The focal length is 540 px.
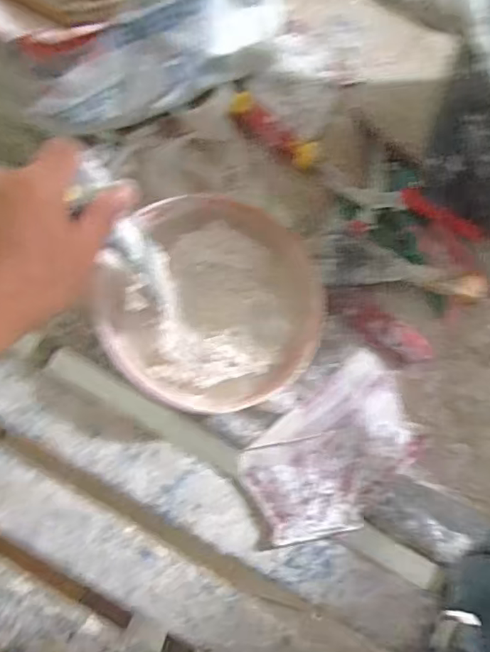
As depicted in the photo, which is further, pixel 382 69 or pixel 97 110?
pixel 382 69

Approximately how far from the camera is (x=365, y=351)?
1.851 ft

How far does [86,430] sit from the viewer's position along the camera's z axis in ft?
1.81

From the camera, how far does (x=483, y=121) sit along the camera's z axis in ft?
1.40

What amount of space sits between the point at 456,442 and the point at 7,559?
479 millimetres

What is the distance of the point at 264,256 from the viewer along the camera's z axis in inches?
21.98

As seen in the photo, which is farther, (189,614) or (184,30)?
(189,614)

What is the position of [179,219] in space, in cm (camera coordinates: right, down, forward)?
(-6.4, -10.4, 53.9)

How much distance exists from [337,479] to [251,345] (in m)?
0.16

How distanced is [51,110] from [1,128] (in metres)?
0.12

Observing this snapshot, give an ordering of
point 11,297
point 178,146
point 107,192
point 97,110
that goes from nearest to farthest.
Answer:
point 11,297 → point 107,192 → point 97,110 → point 178,146

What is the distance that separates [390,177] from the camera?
0.57m

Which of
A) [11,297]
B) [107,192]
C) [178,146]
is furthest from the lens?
[178,146]

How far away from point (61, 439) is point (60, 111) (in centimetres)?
31.2

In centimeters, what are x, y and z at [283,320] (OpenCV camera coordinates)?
(3.9, -0.5, 54.7)

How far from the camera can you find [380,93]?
59.7 cm

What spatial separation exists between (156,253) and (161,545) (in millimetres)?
292

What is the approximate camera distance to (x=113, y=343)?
499mm

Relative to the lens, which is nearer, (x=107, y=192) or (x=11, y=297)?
(x=11, y=297)

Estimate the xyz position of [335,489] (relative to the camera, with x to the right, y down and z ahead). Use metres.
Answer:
(0.090, 0.163, 0.539)

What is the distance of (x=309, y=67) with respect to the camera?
0.61m

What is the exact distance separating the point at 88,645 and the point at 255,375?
1.022ft

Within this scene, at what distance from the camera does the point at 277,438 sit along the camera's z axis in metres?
0.55
